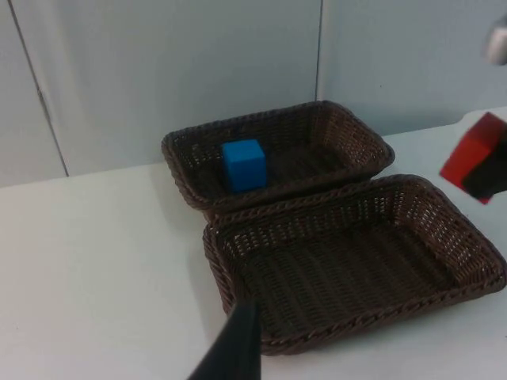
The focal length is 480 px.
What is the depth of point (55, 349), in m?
0.509
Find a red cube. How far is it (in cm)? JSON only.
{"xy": [470, 155], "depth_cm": 40.7}
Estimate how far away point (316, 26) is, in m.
0.700
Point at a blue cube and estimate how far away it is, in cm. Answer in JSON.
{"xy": [244, 165], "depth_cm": 65.2}
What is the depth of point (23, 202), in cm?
70.1
